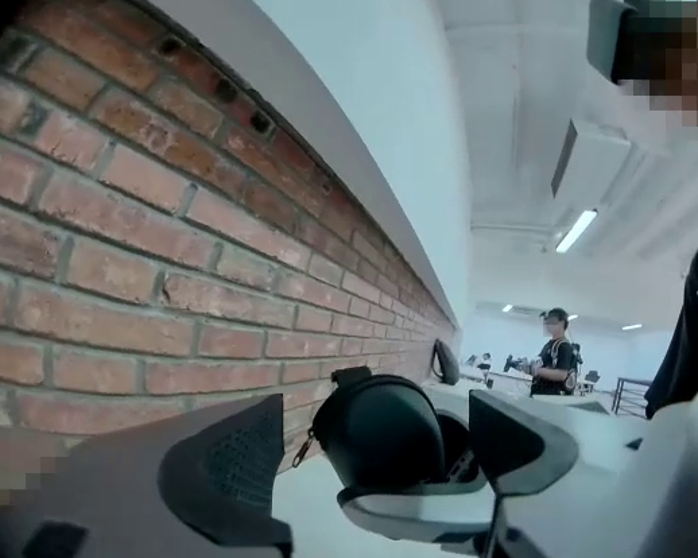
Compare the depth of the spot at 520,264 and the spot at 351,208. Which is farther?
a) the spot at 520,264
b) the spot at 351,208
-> a
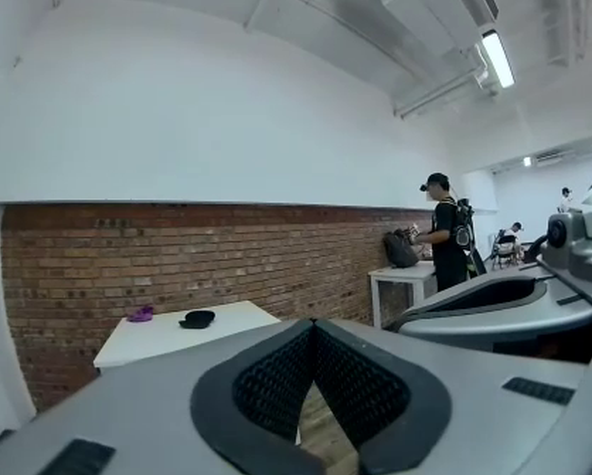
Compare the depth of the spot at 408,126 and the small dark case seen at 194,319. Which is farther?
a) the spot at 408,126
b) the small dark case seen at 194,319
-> a
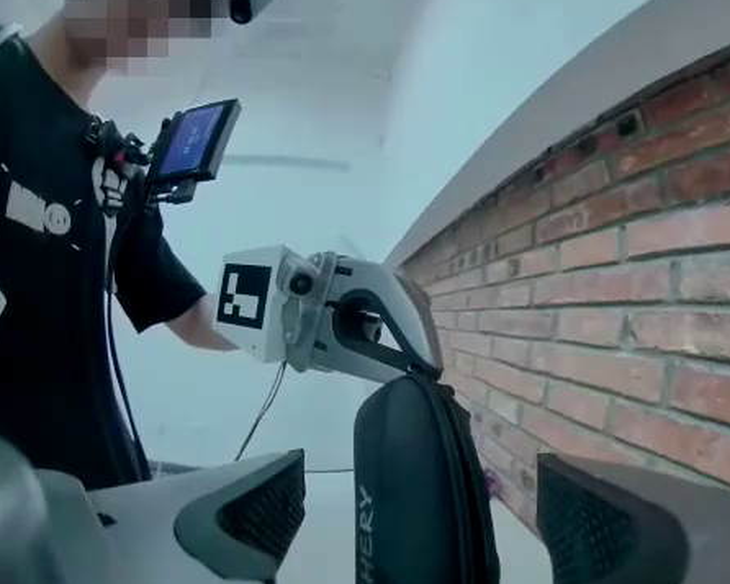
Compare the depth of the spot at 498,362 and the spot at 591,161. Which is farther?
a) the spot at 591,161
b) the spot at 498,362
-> b
